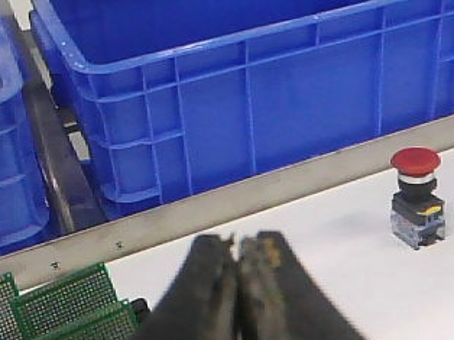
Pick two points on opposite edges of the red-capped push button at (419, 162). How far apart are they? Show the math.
Real span ≈ 3.8 cm
Edge pixels: (391, 162), (440, 162)
Apparent span = 440 − 391 = 49 px
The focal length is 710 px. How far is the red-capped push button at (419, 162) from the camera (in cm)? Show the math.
Distance from the camera = focal length × real span / apparent span = 710 × 3.8 / 49 = 55.1 cm
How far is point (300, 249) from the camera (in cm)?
61.4
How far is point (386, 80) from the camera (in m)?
0.689
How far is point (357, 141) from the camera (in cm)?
71.3
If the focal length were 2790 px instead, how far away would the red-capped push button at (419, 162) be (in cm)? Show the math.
Distance from the camera = focal length × real span / apparent span = 2790 × 3.8 / 49 = 216.4 cm
